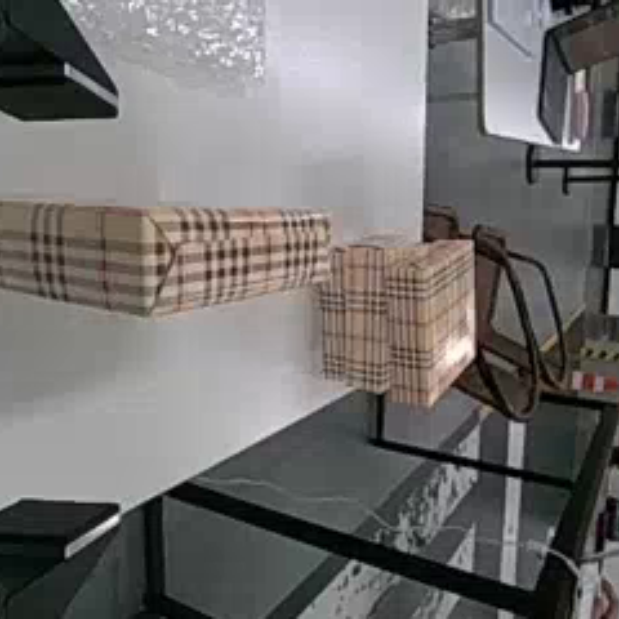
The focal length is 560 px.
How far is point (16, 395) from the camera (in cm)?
23.1
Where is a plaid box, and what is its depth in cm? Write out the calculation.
Location: (117, 259)
Edge pixels: (132, 313), (135, 209)
Apparent size = √((135 − 132)² + (313 − 209)²) = 104 px
True size ≈ 2.9 cm
Depth = focal length × true size ÷ apparent size = 560 × 2.9 ÷ 104 = 15.6 cm
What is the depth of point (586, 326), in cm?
858.9
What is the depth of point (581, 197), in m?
7.157
